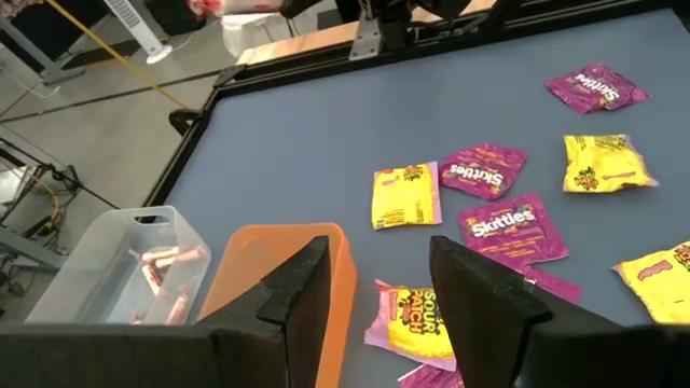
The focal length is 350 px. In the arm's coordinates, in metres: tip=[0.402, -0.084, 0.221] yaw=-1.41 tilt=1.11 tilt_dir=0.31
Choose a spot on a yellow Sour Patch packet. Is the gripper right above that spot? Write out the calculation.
Yellow Sour Patch packet: pixel (654, 274)
Going straight down, the gripper lands: below the image
Gap right in the image ≈ 0.176 m
Gap up in the image ≈ 0.076 m
Image right, in the arm's axes = (cos(yaw), sin(yaw)) = (cos(-1.41), sin(-1.41)) = (0.160, -0.987)
Image up, in the arm's axes = (-sin(yaw), cos(yaw)) = (0.987, 0.160)
Move = gap right × image right + gap up × image up = 0.176 × (0.160, -0.987) + 0.076 × (0.987, 0.160) = (0.103, -0.162) m
Target = tip + move = (0.402, -0.084) + (0.103, -0.162) = (0.505, -0.246) m
Length of the move = √(0.103² + (-0.162)²) = 0.192 m
Lined up (within 0.02 m)? 0.192 ≥ 0.02, so no
